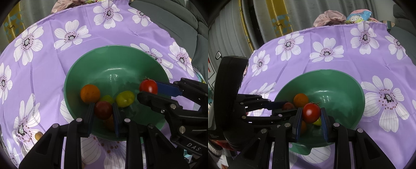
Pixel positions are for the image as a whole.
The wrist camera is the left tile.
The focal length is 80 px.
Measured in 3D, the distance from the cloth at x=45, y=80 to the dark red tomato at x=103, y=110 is 24.8 centimetres.
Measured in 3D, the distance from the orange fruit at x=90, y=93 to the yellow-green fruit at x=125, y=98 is 7.2 centimetres.
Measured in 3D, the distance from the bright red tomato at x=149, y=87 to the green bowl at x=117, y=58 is 14.1 centimetres.
